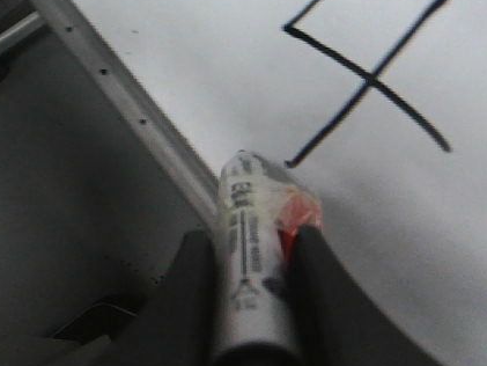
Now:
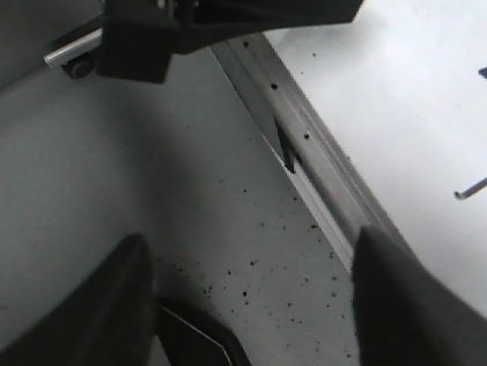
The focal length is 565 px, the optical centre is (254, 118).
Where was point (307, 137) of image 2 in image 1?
[143, 122]
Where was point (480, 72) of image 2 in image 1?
[283, 28]
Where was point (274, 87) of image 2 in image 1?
[104, 72]
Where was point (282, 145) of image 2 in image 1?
[128, 133]
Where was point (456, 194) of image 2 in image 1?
[286, 162]
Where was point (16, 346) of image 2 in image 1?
on the gripper
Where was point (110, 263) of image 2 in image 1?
on the gripper
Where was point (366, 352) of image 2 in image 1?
on the gripper
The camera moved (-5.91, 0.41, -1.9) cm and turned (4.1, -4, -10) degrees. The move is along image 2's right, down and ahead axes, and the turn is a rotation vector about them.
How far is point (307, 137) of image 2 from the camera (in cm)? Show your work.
In image 1: (143, 122)
Lens distortion: small
Without the rotation = (143, 122) rotated by (-4.1, 4, 10) degrees = (181, 146)
Disparity in x = 181 - 307 = -126 px
Pixels from centre = 181 - 254 = -73 px
Depth = (focal length * move right - pixels from centre * move ahead) / disparity = (565 * (-5.91) - (-73) * (-1.9)) / (-126) = (-3339.15 - 138.7) / (-126) = -3477.85 / (-126) = 27.6 cm
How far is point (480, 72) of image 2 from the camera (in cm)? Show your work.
In image 1: (283, 28)
Lens distortion: small
Without the rotation = (283, 28) rotated by (-4.1, 4, 10) degrees = (334, 78)
Disparity in x = 334 - 480 = -146 px
Pixels from centre = 334 - 254 = 80 px
Depth = (focal length * move right - pixels from centre * move ahead) / disparity = (565 * (-5.91) - 80 * (-1.9)) / (-146) = (-3339.15 - (-152)) / (-146) = -3187.15 / (-146) = 21.8 cm
